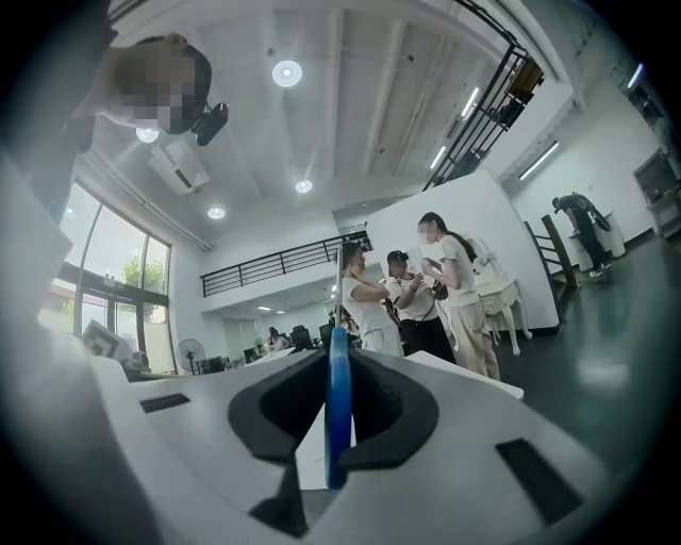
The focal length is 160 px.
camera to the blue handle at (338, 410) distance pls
The blue handle at (338, 410) sits about 6.9 cm away.

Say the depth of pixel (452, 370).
That's 49.9 cm.

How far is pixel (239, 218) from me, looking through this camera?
That's 540.8 cm.

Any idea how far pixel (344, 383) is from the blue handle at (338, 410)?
About 1.5 cm.

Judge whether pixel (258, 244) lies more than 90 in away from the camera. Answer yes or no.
Yes.

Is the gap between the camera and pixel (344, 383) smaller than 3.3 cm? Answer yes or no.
No.

